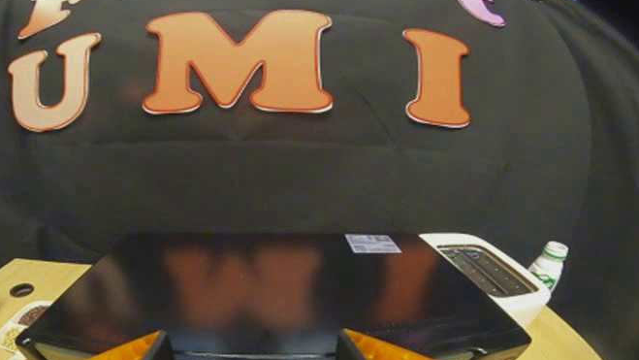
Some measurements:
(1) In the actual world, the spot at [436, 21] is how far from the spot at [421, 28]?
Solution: Somewhere around 2.2 inches.
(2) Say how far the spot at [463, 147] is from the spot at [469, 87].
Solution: Just about 6.2 inches.
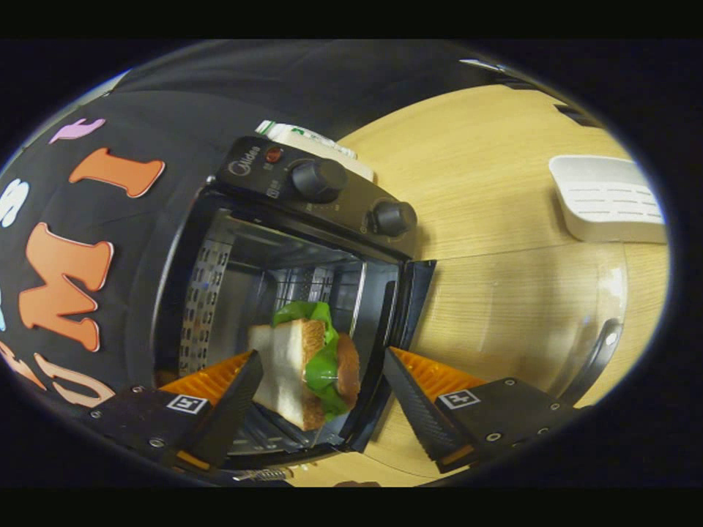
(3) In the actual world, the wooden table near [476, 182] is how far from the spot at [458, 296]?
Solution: Somewhere around 5.1 inches.
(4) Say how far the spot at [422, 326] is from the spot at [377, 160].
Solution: Just about 11.1 inches.
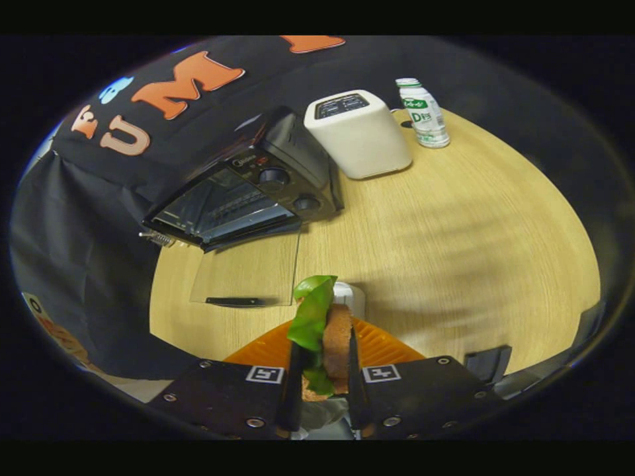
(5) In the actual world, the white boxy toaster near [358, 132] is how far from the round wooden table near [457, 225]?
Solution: Somewhere around 8.1 inches.
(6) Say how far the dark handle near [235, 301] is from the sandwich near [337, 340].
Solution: Just about 12.5 inches.
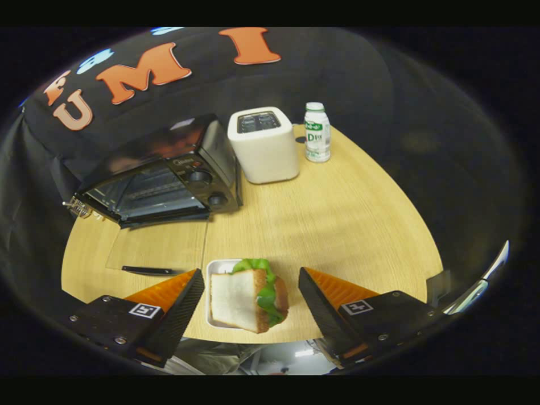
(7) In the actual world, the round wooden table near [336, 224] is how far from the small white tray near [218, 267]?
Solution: Somewhere around 9.5 inches.
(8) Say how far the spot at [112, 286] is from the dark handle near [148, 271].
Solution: Just about 6.6 inches.
